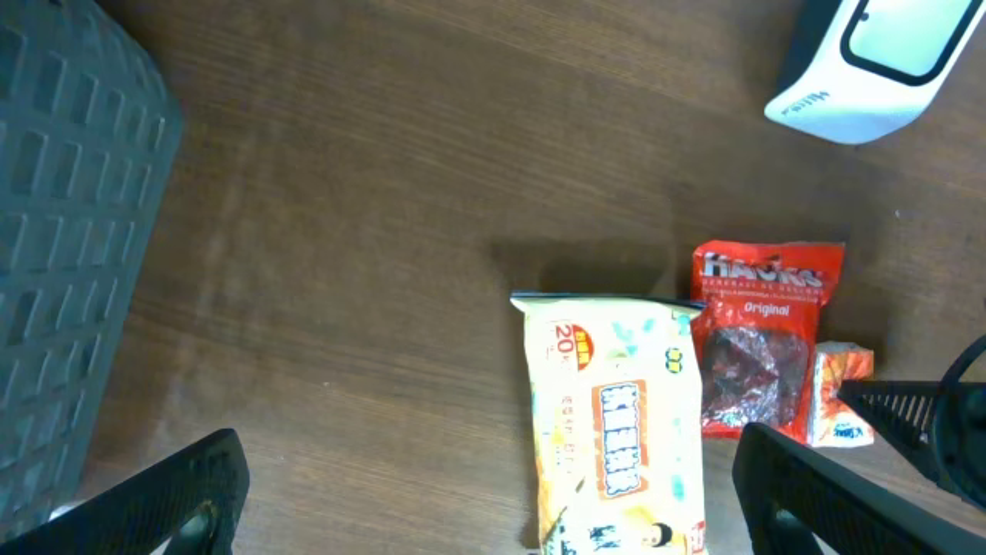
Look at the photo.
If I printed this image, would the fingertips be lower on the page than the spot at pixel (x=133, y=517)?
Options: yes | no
no
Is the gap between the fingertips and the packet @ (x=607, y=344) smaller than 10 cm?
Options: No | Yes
No
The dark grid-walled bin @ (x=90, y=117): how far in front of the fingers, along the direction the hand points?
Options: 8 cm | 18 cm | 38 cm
18 cm
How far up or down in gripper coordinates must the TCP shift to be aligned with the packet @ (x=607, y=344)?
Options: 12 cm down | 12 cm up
12 cm down
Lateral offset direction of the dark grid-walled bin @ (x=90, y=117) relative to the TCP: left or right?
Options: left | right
left
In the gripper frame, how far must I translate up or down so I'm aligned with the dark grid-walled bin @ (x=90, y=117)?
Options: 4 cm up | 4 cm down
4 cm up
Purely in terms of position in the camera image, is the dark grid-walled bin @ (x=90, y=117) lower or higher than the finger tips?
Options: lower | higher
higher
